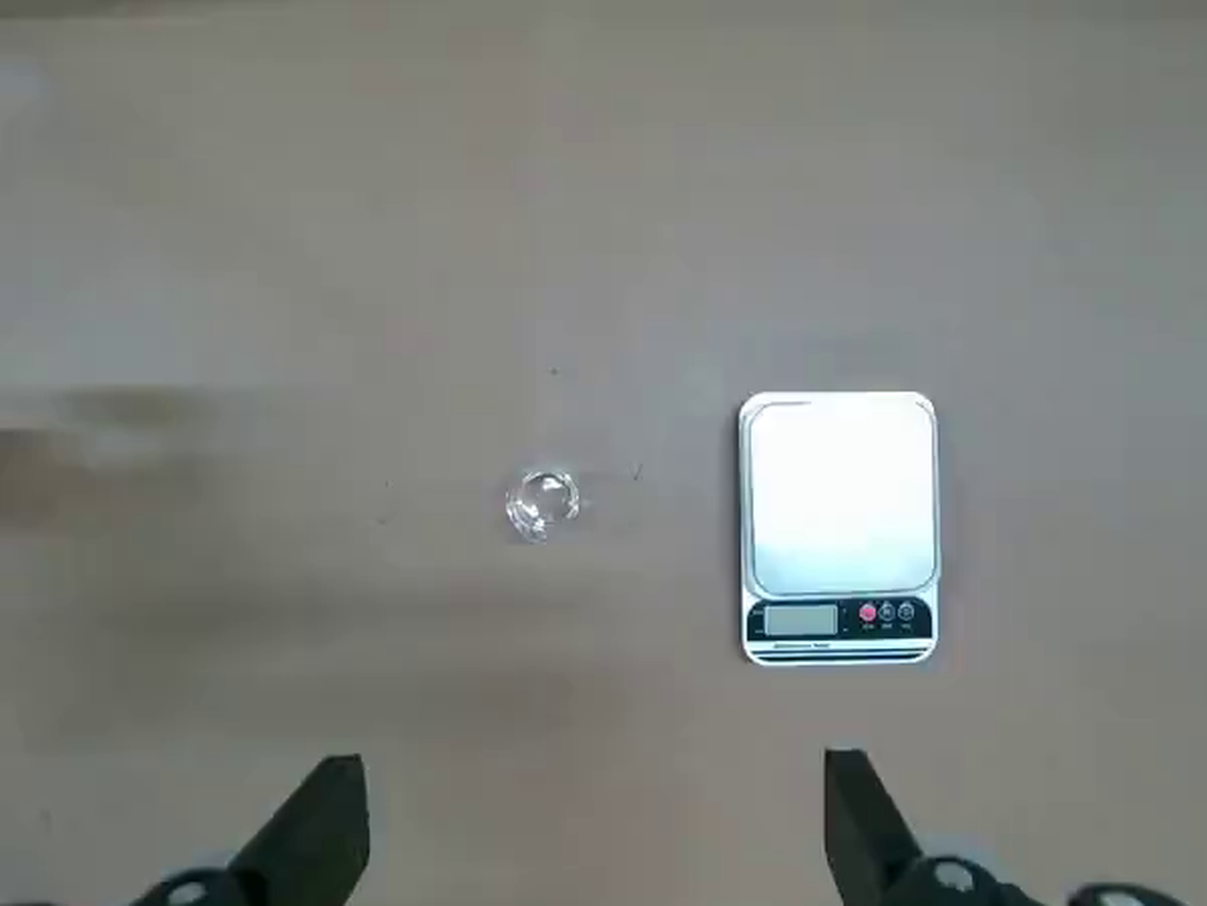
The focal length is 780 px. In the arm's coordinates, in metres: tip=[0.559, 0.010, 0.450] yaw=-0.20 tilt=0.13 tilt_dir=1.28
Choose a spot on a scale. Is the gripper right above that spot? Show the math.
Scale: pixel (840, 565)
Going straight down, the gripper lands at: (630, 560)
Gap right in the image ≈ 0.154 m
Gap up in the image ≈ -0.003 m
Image right, in the arm's axes = (cos(yaw), sin(yaw)) = (cos(-0.20), sin(-0.20)) = (0.980, -0.199)
Image up, in the arm's axes = (-sin(yaw), cos(yaw)) = (0.199, 0.980)
Move = gap right × image right + gap up × image up = 0.154 × (0.980, -0.199) + (-0.003) × (0.199, 0.980) = (0.150, -0.034) m
Goal = tip + move = (0.559, 0.010) + (0.150, -0.034) = (0.709, -0.024) m
Length of the move = √(0.150² + (-0.034)²) = 0.154 m
Lined up (within 0.02 m)? 0.154 ≥ 0.02, so no
